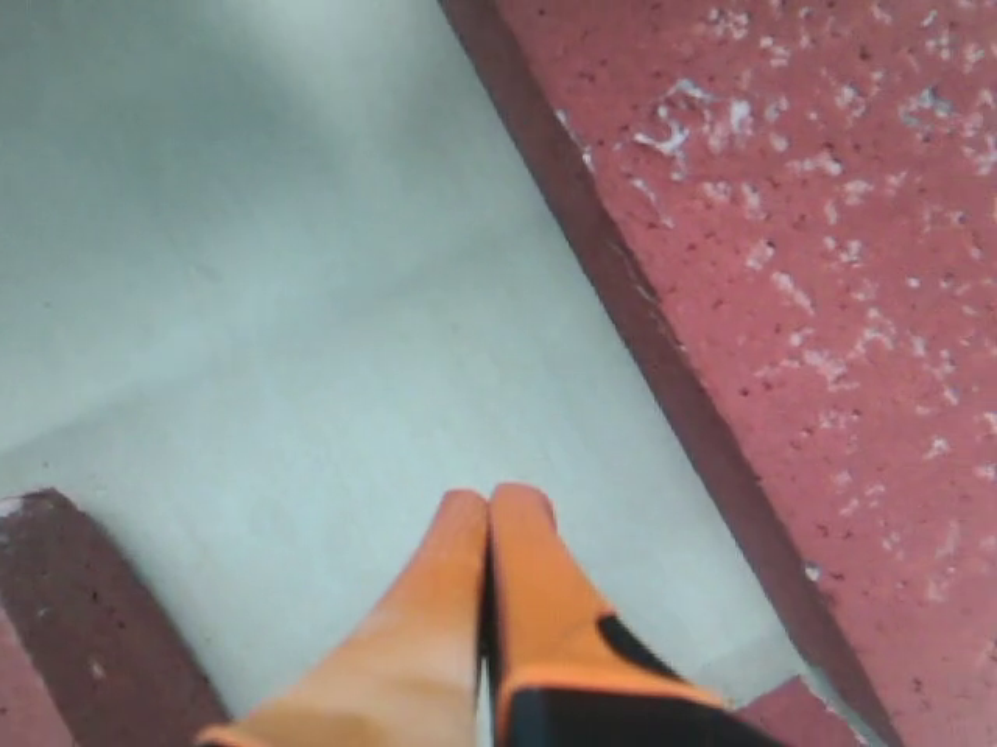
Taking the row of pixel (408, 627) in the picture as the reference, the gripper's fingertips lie above it.
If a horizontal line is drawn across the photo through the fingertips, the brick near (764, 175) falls above it.
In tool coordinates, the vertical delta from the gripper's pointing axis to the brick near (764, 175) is 52 millimetres up.
